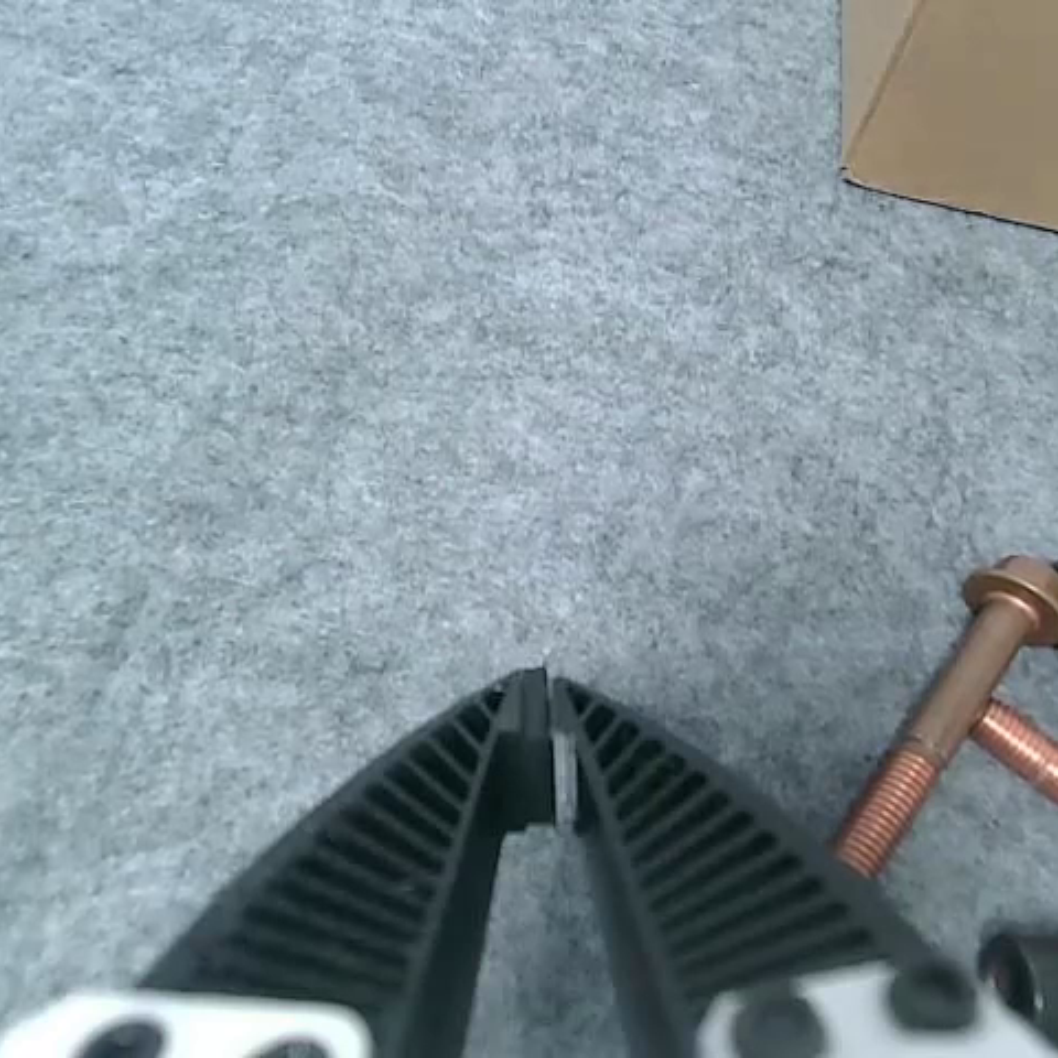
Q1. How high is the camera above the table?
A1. 176 mm.

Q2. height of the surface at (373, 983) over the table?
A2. 84 mm.

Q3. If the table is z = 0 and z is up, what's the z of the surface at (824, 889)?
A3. 87 mm.

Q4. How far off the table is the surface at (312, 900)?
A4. 77 mm.

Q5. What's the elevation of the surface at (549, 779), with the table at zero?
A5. 57 mm.

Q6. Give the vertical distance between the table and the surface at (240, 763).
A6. 0 mm.

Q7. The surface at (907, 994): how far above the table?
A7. 97 mm.

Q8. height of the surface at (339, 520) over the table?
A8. 0 mm.

